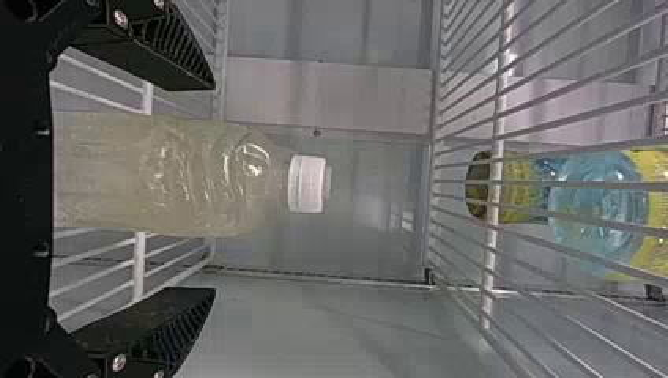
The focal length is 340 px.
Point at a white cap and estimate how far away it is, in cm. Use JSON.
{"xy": [308, 177], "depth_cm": 17.3}
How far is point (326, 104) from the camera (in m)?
0.439
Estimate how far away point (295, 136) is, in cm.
46.0
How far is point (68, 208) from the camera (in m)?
0.162
